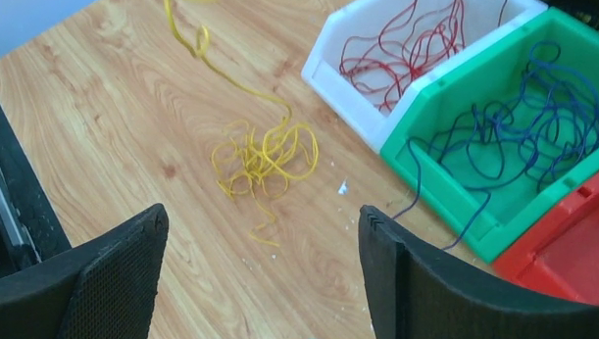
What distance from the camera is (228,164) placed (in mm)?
415

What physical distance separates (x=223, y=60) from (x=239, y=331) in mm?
307

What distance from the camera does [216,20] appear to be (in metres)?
0.534

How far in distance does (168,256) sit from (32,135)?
24.7cm

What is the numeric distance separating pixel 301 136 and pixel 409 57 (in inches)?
5.57

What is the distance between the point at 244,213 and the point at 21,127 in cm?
31.1

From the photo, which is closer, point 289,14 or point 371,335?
point 371,335

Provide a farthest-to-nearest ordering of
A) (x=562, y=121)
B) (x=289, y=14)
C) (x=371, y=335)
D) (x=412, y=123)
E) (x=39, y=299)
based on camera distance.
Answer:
(x=289, y=14)
(x=562, y=121)
(x=412, y=123)
(x=371, y=335)
(x=39, y=299)

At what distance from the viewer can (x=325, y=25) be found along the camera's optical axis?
392mm

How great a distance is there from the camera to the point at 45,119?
1.592ft

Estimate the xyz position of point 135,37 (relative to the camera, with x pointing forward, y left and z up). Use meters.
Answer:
(0.540, 0.216, 0.174)

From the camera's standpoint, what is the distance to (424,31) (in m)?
0.429

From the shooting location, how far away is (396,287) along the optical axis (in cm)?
10.3

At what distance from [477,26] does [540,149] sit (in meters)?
0.133

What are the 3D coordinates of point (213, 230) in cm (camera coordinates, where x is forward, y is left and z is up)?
(37.8, 7.8, -5.5)

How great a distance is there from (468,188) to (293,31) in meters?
0.273

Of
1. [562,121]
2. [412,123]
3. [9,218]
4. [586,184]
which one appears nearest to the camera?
[586,184]

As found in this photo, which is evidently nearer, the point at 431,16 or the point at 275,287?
the point at 275,287

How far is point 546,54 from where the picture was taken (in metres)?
0.370

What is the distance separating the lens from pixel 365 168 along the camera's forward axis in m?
0.391

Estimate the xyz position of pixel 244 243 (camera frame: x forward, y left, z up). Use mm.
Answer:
(368, 48, -64)

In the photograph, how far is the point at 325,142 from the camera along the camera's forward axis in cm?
41.2

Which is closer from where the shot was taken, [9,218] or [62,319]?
[62,319]
